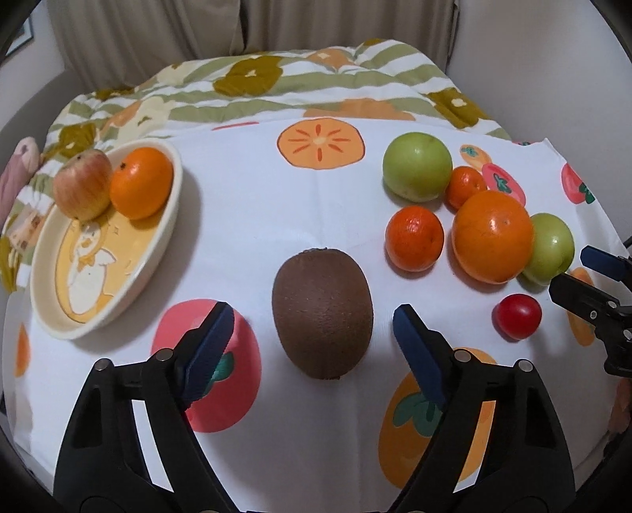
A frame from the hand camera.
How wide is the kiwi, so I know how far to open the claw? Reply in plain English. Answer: 0.047 m wide.
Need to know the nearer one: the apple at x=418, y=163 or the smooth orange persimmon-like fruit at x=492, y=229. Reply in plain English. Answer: Pretty sure it's the smooth orange persimmon-like fruit.
